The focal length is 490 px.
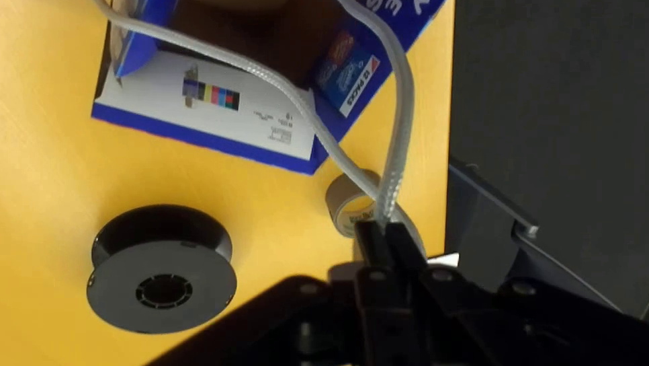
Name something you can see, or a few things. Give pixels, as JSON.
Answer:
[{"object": "strings", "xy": [405, 91]}]

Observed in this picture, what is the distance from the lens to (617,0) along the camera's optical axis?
1756 mm

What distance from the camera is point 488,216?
1052mm

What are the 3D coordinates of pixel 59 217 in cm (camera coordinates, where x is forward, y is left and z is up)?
(62.5, 34.8, -4.5)

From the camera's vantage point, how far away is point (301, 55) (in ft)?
1.433

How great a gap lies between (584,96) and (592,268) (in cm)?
126.6

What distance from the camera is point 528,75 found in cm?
188.4

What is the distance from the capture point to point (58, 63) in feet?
1.630

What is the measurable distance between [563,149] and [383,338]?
91.47 inches

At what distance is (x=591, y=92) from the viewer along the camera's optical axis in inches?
79.01

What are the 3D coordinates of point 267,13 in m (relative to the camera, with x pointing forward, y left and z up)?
(0.505, 0.060, 0.174)

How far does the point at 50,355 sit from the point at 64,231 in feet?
0.983

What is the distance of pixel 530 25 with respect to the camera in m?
1.746

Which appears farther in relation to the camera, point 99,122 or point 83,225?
point 83,225

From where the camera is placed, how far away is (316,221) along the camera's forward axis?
743 millimetres

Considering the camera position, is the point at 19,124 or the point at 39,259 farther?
the point at 39,259

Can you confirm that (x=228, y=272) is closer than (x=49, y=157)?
No

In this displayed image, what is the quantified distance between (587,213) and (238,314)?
2.755 meters
